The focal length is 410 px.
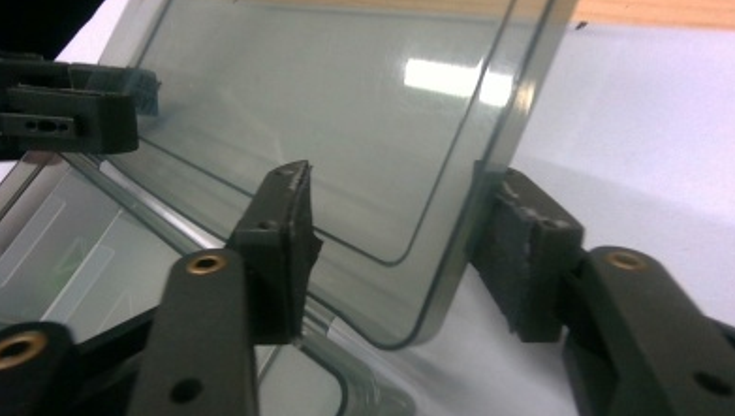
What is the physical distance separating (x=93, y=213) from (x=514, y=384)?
6.52 inches

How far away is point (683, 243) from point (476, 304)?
0.162 feet

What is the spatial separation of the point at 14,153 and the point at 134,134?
0.04 meters

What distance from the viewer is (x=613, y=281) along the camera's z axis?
6.5 centimetres

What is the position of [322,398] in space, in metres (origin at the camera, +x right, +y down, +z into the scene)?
(-0.013, 0.054, 0.117)

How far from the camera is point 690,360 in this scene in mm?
51

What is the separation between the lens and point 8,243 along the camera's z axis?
180 millimetres

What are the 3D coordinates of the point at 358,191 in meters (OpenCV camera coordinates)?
(-0.003, -0.006, 0.137)

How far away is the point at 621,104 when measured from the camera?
116mm

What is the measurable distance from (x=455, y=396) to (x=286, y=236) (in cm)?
6.4

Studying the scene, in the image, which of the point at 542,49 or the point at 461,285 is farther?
the point at 542,49

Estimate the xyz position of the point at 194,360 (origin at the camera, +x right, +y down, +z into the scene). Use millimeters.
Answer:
(-22, 19, 51)

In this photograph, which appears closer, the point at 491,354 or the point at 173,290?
the point at 173,290

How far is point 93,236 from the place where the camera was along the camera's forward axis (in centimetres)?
16.7

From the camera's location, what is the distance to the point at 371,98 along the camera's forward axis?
0.519 feet

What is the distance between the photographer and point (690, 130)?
0.10 metres

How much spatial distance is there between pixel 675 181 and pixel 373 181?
8.2 cm

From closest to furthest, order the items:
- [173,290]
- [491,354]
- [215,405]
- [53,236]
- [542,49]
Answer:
[215,405] < [173,290] < [491,354] < [542,49] < [53,236]

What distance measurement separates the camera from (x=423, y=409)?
10.5 centimetres

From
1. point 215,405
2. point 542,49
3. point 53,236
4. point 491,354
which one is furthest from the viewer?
point 53,236

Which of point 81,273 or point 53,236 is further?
point 53,236

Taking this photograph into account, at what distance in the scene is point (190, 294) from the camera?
0.06 metres

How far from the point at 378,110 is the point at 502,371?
9.7 centimetres
